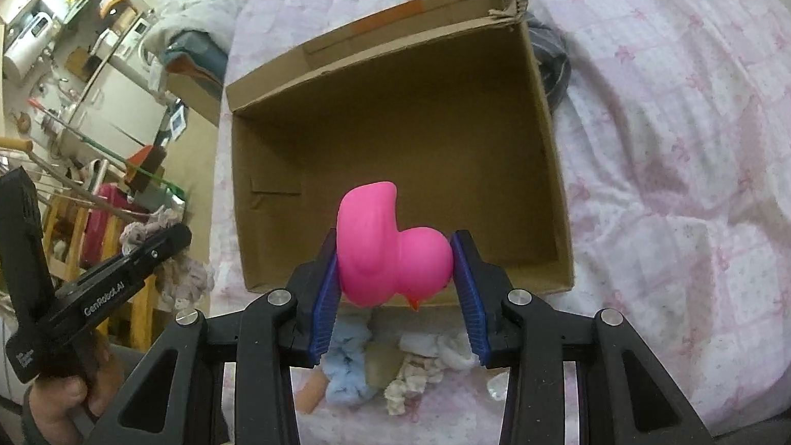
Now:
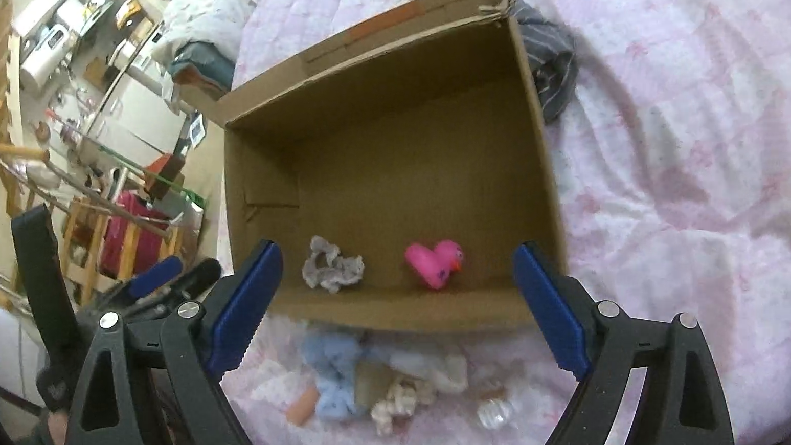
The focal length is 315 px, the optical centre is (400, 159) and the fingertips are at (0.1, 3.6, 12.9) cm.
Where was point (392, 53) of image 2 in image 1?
[405, 50]
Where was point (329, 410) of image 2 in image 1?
[340, 394]
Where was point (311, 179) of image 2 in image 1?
[313, 168]
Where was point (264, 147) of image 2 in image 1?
[268, 136]
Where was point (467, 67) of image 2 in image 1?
[476, 66]
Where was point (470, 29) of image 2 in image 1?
[484, 32]
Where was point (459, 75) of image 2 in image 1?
[466, 73]
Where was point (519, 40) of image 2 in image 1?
[529, 44]
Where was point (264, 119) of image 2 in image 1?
[270, 109]
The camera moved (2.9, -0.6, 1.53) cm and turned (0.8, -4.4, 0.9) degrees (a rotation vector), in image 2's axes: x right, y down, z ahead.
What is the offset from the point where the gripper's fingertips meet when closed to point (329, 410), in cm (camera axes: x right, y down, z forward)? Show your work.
Same point in image 1: (340, 394)
Lens distortion: too large to triangulate
Depth by eye ≈ 21.0 cm
Right of the camera ≈ -6.4 cm
Down from the camera ≈ 22.4 cm
Offset = (right, down, depth) − fingertips = (-6.4, 22.4, 21.0) − (0.1, 3.6, 12.9) = (-6.5, 18.8, 8.1) cm
Between the fingers? no
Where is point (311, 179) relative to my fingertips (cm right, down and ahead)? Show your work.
Same point in image 1: (313, 168)
Lens distortion: small
With the camera's turn undone = (313, 168) rotated by (-0.8, 4.4, -0.9) degrees = (339, 173)
Parallax in x = 339 − 311 = 28 px
Pixels from centre = 339 − 400 = -61 px
Depth = (focal length × move right − pixels from centre × move ahead) ÷ parallax = (315 × 2.9 − (-61) × 1.53) ÷ 28 = (913.5 − (-93.33)) ÷ 28 = 1006.83 ÷ 28 = 36.0 cm
Right of the camera ≈ -10.5 cm
Down from the camera ≈ 2.4 cm
Offset = (right, down, depth) − fingertips = (-10.5, 2.4, 36.0) − (0.1, 3.6, 12.9) = (-10.6, -1.2, 23.1) cm
Between the fingers? no
